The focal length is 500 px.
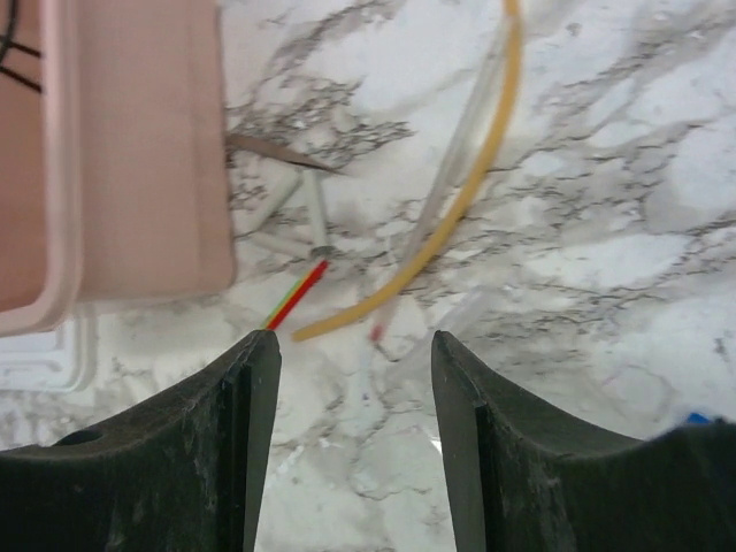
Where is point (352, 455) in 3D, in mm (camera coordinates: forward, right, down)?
(322, -10, 117)

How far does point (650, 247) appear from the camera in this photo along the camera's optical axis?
24.2cm

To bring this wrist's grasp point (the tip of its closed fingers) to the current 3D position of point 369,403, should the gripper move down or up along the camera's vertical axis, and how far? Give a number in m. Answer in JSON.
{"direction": "down", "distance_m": 0.061}

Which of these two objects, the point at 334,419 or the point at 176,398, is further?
the point at 334,419

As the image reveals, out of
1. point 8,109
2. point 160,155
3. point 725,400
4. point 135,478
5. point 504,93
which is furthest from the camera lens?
point 8,109

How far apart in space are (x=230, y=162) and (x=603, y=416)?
312 millimetres

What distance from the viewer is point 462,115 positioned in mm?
295

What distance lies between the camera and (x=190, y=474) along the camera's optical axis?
77 mm

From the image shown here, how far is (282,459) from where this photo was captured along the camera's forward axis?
0.351 metres

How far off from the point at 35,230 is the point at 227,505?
423 mm

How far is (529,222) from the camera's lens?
273mm

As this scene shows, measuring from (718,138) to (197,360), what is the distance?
36.9 centimetres

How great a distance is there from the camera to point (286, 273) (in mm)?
357

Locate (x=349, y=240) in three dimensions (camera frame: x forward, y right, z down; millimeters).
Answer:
(332, -13, -23)

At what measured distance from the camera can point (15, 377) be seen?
51.8 centimetres

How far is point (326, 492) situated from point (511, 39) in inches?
11.96

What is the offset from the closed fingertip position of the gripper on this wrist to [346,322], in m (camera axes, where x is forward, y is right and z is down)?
(0.175, -0.009, 0.010)

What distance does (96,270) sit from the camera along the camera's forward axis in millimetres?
267

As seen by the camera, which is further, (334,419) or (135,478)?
(334,419)

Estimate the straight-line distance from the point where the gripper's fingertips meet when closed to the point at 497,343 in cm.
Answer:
15.1

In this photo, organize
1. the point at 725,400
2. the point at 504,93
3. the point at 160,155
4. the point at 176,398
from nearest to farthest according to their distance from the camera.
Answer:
the point at 176,398 < the point at 725,400 < the point at 504,93 < the point at 160,155

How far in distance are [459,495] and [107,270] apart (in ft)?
0.791

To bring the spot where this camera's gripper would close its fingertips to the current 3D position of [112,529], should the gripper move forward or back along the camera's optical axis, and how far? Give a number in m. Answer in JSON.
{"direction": "back", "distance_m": 0.092}

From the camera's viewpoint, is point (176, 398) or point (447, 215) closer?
point (176, 398)

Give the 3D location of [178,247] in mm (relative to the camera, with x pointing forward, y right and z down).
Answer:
(326, -123, -18)

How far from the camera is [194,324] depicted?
403 mm

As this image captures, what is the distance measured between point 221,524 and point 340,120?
11.45 inches
